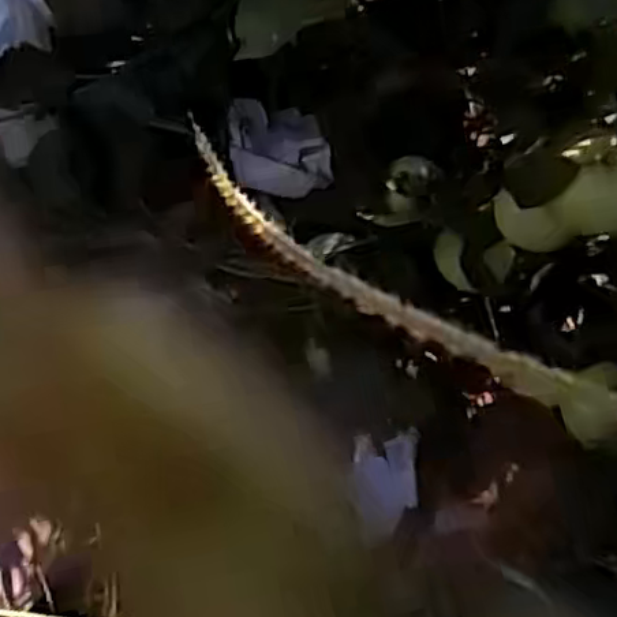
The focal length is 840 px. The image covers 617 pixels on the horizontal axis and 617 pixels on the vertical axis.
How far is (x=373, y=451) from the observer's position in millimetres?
951

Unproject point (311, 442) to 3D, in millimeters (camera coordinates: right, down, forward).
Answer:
(1, 142, 969)

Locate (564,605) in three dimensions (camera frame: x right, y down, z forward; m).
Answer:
(0.163, 0.186, 0.594)

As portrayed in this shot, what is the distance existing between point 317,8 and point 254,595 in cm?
43.9

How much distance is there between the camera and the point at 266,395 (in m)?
0.973

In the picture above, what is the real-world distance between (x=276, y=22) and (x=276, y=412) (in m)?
0.581

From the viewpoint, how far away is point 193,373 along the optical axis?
979 mm

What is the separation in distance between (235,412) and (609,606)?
0.489 meters

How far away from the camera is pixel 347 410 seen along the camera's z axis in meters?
0.950

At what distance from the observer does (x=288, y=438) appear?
0.972 meters

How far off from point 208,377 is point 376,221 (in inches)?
12.57

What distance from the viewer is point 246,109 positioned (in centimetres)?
79.7

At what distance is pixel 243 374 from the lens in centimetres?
97.3

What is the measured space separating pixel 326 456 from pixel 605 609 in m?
0.421

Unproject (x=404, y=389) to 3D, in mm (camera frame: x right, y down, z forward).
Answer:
(99, 80, 925)

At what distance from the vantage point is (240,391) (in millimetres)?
976

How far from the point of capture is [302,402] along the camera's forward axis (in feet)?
3.159
